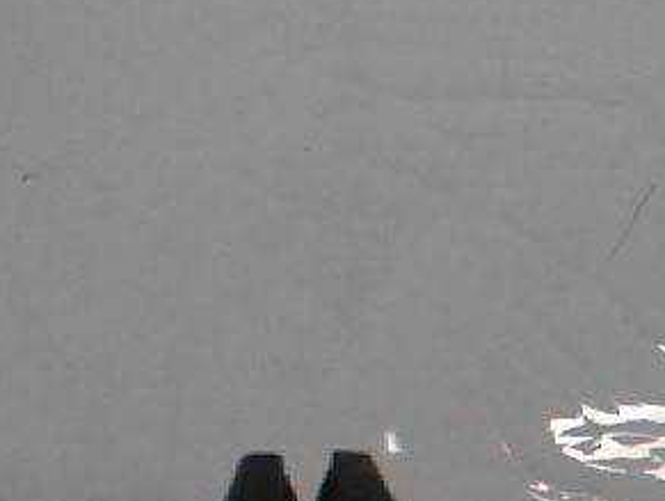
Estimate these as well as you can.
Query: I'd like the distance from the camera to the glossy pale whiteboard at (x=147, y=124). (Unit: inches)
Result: About 8.0 inches
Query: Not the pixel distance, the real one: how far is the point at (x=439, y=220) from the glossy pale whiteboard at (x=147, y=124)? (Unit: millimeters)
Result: About 56 millimeters
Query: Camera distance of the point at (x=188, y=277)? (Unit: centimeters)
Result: About 19.9 centimeters
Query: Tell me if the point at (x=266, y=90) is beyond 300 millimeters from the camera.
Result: No
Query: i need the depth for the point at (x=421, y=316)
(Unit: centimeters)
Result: About 19.8 centimeters
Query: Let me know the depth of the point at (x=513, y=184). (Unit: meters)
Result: About 0.203 meters
